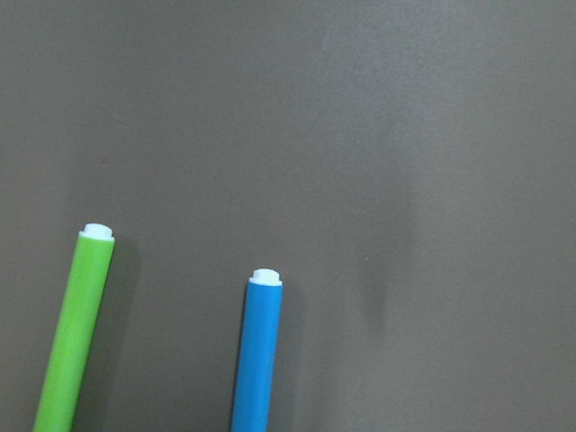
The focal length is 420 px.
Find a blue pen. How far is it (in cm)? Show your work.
Pixel: (265, 285)
Edge pixels: (240, 349), (273, 353)
Size in the image = √((273 - 240)² + (353 - 349)²) = 33 px
Real size ≈ 1.4 cm
Depth = focal length × real size / size in the image = 420 × 1.4 / 33 = 17.8 cm
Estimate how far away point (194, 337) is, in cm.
18.2
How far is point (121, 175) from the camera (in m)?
0.18
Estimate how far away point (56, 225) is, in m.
0.18
